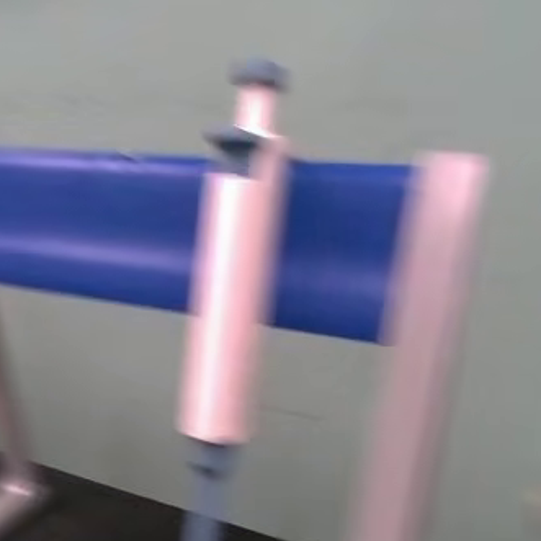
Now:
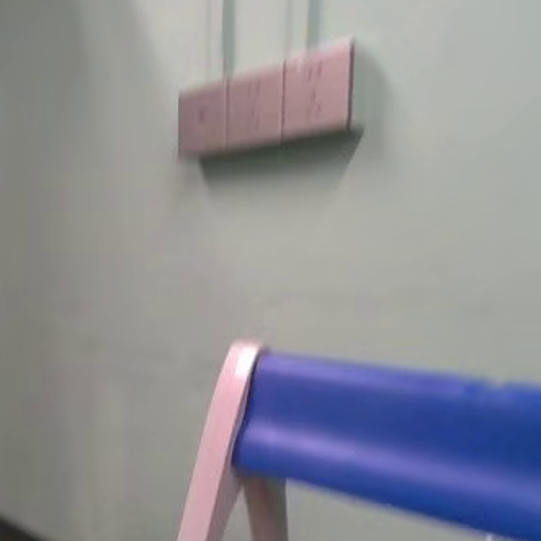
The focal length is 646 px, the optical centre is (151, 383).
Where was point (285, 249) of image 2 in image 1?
[18, 49]
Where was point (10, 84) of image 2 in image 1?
out of view
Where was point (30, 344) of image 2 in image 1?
out of view
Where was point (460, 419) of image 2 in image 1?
[100, 197]
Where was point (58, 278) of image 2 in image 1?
out of view
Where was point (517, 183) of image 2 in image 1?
out of view
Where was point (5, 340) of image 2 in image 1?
out of view
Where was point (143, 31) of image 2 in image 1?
out of view
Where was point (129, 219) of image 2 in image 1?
out of view
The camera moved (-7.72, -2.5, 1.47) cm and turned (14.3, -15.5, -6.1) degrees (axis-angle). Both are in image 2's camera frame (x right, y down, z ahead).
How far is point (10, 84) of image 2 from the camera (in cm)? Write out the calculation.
In image 1: out of view, so can't triangulate
Estimated depth ≈ 123.8 cm
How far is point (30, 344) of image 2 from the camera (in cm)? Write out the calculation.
In image 1: out of view, so can't triangulate
Estimated depth ≈ 128.0 cm
